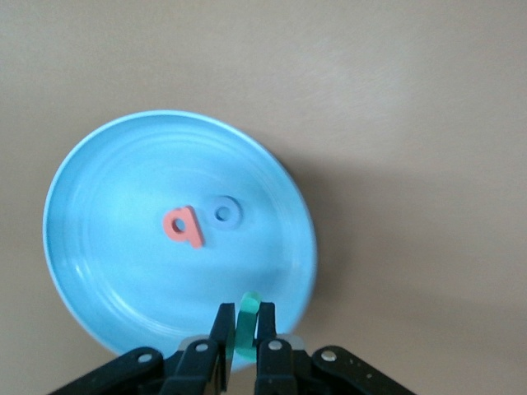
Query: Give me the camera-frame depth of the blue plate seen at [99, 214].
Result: 0.24 m
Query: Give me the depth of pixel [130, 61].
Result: 0.22 m
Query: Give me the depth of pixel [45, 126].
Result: 0.24 m
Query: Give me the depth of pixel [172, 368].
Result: 0.11 m
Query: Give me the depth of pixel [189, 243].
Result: 0.24 m
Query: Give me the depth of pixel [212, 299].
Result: 0.25 m
